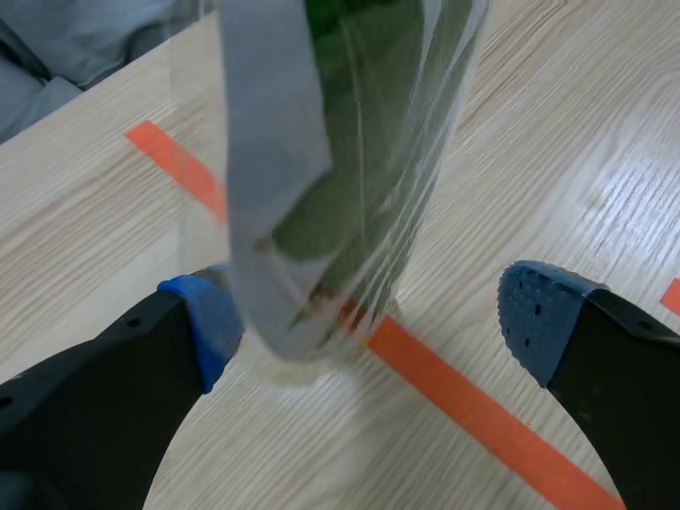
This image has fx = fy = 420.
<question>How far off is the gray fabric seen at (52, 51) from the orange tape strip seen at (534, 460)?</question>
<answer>~57.0 centimetres</answer>
